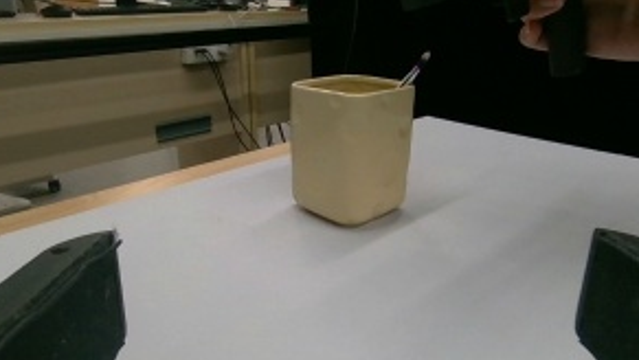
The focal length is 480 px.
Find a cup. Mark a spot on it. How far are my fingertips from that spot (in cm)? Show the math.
Where the fingertips would meet: at (337, 251), depth ≈ 11.4 cm
Cup: at (350, 108), depth ≈ 35.4 cm
Forward = object depth − fingertip depth = 35.4 − 11.4 = 24.0 cm
Right of the fingertips ≈ 3.0 cm
Down from the fingertips ≈ -9.0 cm
Distance = √(forward² + right² + down²) = √(24.0² + 3.0² + (-9.0)²) = 25.8 cm
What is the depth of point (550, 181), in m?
0.49
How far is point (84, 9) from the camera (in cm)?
148.5
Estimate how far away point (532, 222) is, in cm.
40.5
